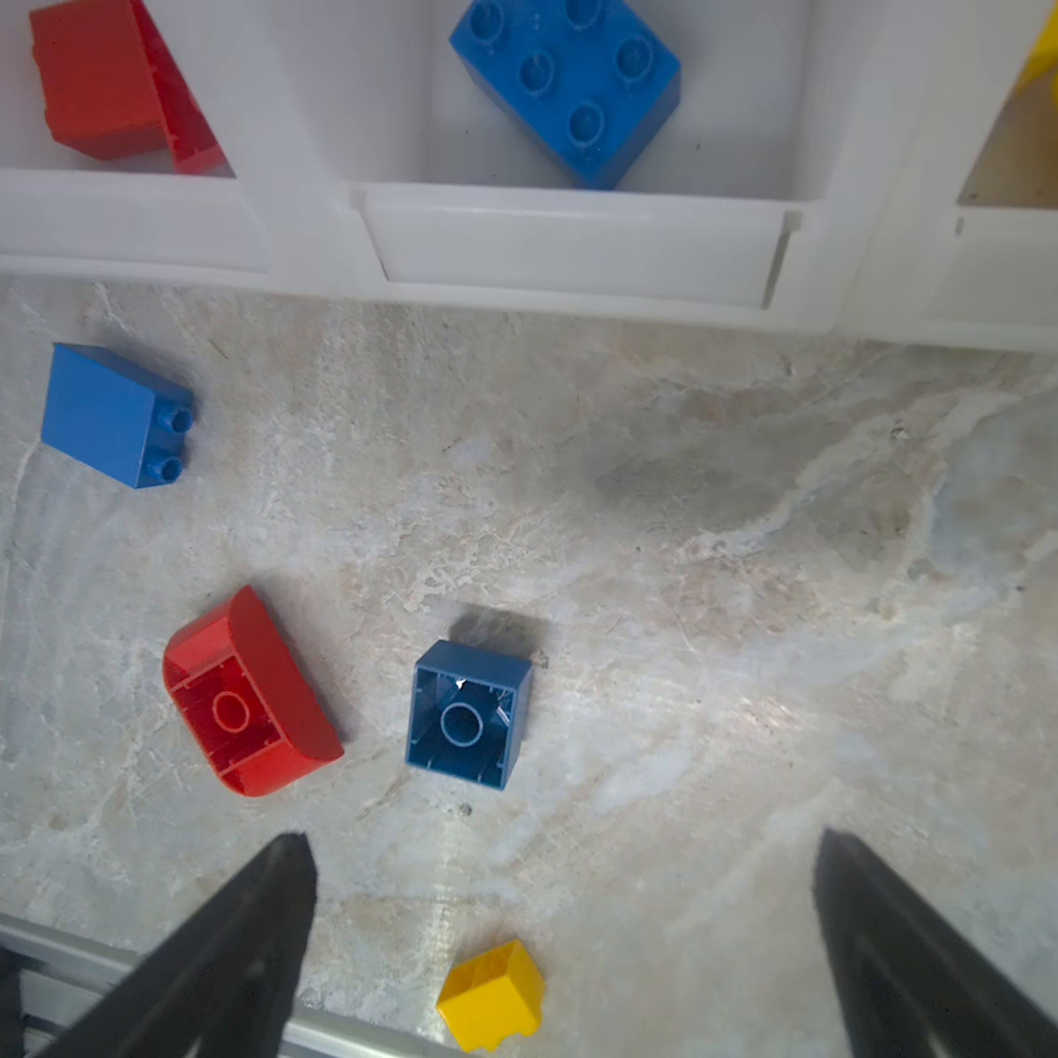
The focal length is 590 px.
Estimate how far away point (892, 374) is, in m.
0.16
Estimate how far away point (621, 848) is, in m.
0.20
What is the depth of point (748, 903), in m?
0.19
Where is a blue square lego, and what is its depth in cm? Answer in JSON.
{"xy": [471, 685], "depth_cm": 18.7}
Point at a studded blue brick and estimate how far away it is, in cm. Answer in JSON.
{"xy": [118, 416], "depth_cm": 18.8}
